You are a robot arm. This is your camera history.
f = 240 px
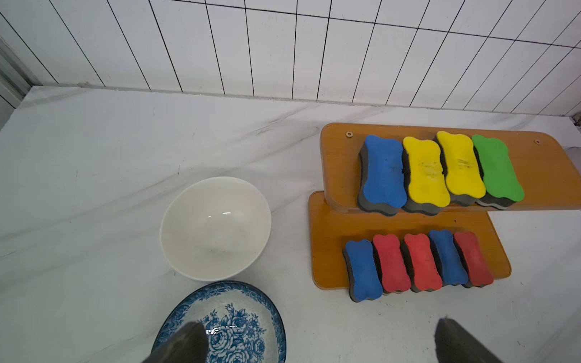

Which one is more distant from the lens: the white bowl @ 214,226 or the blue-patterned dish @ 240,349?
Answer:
white bowl
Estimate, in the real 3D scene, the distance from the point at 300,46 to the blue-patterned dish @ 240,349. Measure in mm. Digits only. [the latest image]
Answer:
424
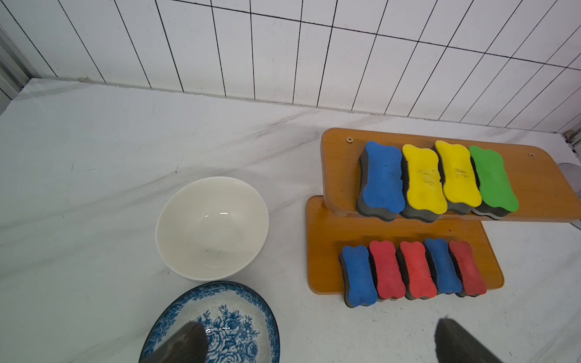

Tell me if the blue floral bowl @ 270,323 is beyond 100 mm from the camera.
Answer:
Yes.
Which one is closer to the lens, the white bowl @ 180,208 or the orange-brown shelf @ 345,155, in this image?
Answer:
orange-brown shelf
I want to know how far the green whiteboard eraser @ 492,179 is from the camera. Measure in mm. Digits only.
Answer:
216
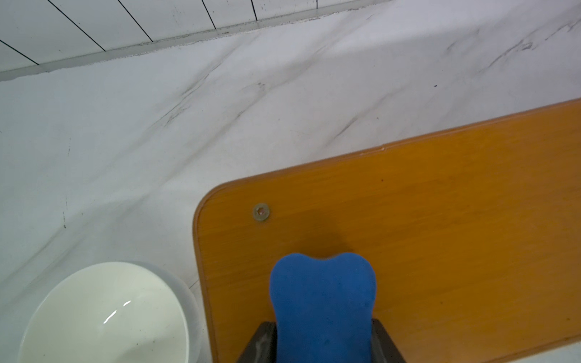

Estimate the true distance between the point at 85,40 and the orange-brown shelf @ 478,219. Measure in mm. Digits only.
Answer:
390
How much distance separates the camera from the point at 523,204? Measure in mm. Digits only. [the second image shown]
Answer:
226
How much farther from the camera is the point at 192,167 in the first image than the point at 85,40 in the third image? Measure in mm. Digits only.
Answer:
97
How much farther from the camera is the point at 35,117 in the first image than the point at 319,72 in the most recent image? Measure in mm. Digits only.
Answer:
148
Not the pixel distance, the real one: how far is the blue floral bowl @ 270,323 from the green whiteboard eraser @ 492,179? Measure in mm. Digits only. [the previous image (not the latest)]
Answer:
251
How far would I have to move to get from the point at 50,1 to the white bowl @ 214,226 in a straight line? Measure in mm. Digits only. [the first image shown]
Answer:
386
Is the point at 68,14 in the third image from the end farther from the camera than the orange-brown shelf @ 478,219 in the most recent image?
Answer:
Yes.
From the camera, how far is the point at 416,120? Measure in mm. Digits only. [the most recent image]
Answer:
250
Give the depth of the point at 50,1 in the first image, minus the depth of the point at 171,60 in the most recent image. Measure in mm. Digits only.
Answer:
103
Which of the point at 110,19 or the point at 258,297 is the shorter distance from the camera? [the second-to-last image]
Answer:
point at 258,297
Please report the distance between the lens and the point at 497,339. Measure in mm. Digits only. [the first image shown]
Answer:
279
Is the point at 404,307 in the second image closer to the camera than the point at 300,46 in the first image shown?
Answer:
Yes.
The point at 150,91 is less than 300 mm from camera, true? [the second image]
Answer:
No.
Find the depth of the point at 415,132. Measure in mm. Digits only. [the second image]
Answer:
480
